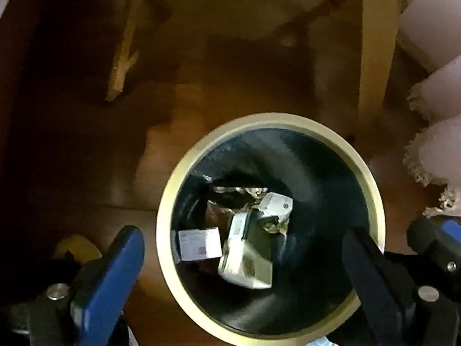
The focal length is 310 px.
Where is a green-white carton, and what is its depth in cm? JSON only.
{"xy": [246, 257], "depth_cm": 41.8}
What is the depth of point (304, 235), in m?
0.460
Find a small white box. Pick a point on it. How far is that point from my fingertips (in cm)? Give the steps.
Where the fingertips would meet: at (239, 230), depth ≈ 13.1 cm
Small white box: at (199, 244), depth ≈ 36.1 cm
Ahead = object depth − fingertip depth = 36.1 − 13.1 = 23.0 cm
Right of the fingertips ≈ -4.9 cm
Down from the fingertips ≈ 8.1 cm
Straight-line distance = √(ahead² + right² + down²) = √(23.0² + (-4.9)² + 8.1²) = 24.9 cm
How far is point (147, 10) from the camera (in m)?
0.584
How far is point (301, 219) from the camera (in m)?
0.467
